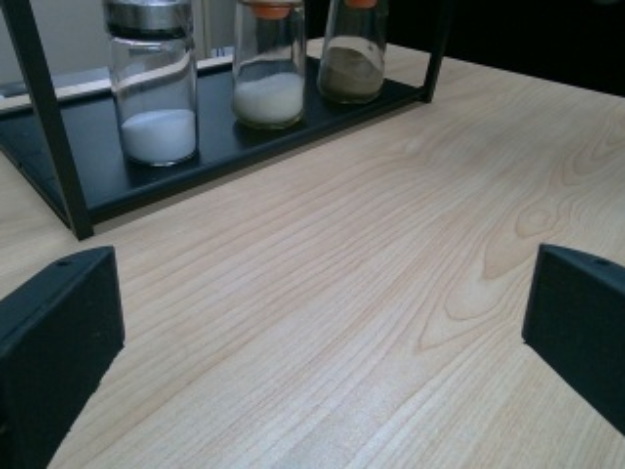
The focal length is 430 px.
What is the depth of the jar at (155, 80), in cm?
29.2
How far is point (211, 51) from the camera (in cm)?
175.2
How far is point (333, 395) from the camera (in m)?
0.180
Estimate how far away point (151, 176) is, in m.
0.308
